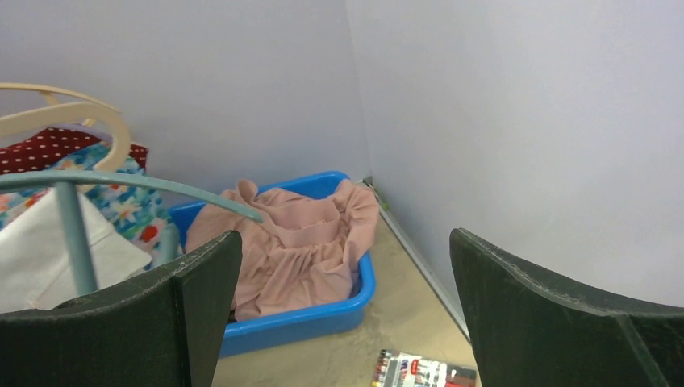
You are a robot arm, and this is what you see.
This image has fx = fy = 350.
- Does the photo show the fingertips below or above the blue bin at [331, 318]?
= above
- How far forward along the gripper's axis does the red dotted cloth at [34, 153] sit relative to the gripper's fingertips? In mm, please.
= 208
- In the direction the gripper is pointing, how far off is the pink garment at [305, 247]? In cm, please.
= 20
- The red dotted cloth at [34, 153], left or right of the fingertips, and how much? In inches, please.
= left 14
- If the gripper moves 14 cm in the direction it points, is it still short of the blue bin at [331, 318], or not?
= no
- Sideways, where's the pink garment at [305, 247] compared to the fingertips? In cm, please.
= left 7
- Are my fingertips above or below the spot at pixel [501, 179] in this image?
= below
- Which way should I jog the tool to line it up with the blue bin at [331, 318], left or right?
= left
